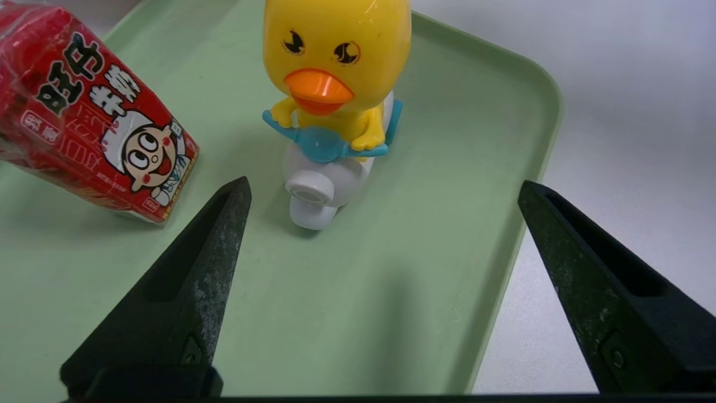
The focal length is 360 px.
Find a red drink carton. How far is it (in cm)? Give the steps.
Location: (95, 117)
Endpoints: (50, 182), (112, 52)
Span in pixels = sqrt((112 - 50)**2 + (182 - 52)**2) = 144 px
Actual span ~ 5.4 cm
Depth = focal length * actual span / span in pixels = 360 * 5.4 / 144 = 13.5 cm
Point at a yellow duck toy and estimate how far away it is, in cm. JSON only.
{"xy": [335, 84], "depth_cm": 11.4}
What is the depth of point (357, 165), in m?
0.165
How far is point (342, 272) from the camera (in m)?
0.184
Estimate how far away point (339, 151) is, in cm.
15.1
